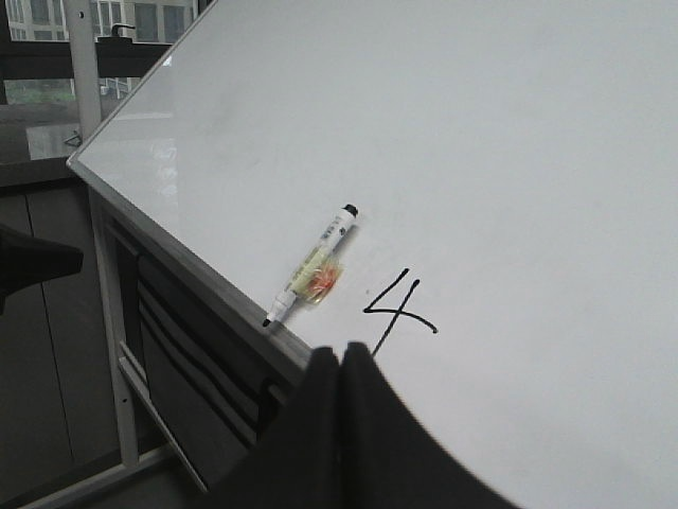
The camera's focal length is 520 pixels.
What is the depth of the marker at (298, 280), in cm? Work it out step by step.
Actual size ≈ 13.1 cm
Endpoints: (265, 326), (354, 206)
Apparent size = √((354 − 265)² + (326 − 206)²) = 149 px
Distance = focal length × actual size ÷ apparent size = 520 × 13.1 ÷ 149 = 45.7 cm
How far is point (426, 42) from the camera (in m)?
0.565
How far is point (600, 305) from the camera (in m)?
0.329
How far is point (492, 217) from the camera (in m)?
0.406
